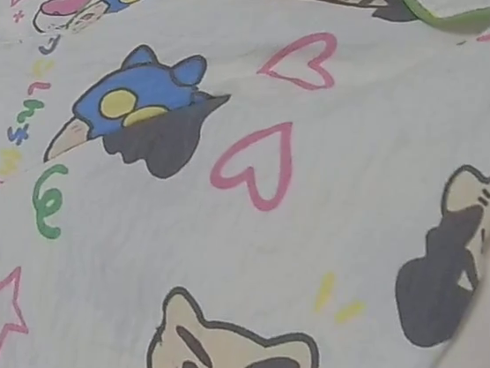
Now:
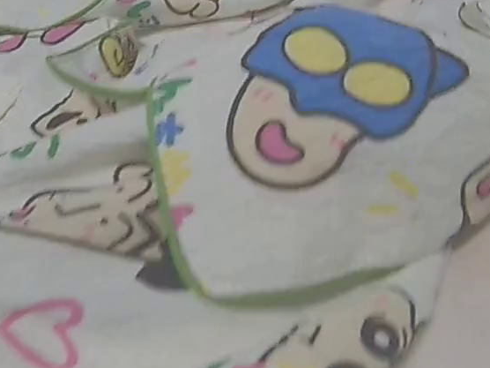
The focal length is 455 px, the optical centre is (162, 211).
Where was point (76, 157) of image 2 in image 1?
out of view
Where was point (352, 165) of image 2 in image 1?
out of view
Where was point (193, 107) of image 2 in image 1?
out of view
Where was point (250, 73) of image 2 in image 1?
out of view
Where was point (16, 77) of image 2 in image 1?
out of view
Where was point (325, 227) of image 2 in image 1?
out of view
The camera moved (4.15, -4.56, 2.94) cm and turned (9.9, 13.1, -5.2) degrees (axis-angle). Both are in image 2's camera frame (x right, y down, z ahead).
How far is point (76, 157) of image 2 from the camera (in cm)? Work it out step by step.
Same point in image 1: out of view, so can't triangulate
Estimated depth ≈ 12.4 cm
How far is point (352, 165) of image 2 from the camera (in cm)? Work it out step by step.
Same point in image 1: out of view, so can't triangulate
Estimated depth ≈ 9.2 cm
